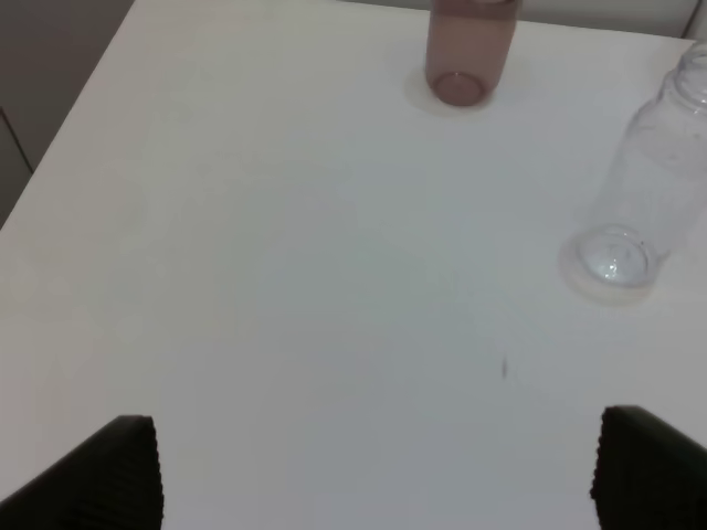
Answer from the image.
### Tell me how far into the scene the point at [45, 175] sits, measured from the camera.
~49.1 cm

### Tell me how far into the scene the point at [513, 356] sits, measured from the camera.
~40.6 cm

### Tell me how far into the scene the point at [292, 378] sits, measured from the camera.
~39.2 cm

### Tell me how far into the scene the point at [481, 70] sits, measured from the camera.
~53.2 cm

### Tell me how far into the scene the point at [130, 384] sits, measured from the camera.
~38.6 cm

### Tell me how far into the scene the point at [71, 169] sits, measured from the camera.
~49.6 cm

